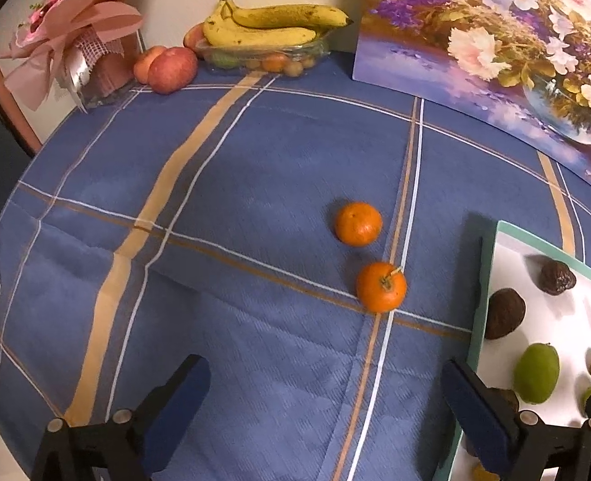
<question>Camera-to-point at column 347, row 378 range? Answer in a sentence.</question>
<answer>It's 0.175 metres away.</answer>
<question>I'd like to know the distance between the point at column 209, row 343 and the point at column 347, row 378. Tell me briefly.</question>
<answer>~0.105 metres</answer>
<question>Let me know the depth of the point at column 187, row 108. Tell me briefly.</question>
<answer>Roughly 0.324 metres from the viewpoint.</answer>
<question>How far does the point at column 322, row 67 lie from the point of view of this shot? Answer in a sentence.</question>
<answer>I'd estimate 0.358 metres.</answer>
<question>How far is the point at column 209, row 343 from where the picture was taken? Tell me briefly.</question>
<answer>Roughly 0.190 metres.</answer>
<question>What's the depth of the point at column 359, row 291 in this frame? Tell me briefly.</question>
<answer>Estimated at 0.188 metres.</answer>
